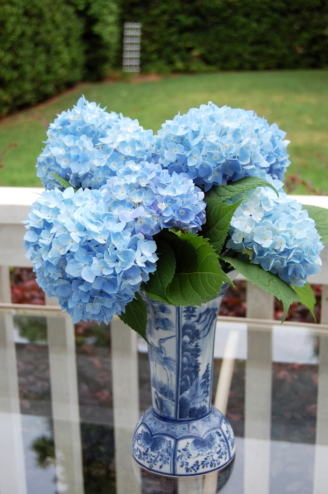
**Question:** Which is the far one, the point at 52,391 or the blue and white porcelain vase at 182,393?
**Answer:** point at 52,391

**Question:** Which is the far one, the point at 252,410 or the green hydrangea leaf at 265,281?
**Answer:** point at 252,410

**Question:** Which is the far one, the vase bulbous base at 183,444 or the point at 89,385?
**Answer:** point at 89,385

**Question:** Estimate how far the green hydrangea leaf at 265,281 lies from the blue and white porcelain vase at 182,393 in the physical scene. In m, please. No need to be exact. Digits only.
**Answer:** 0.23

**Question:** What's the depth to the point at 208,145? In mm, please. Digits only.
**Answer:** 1004

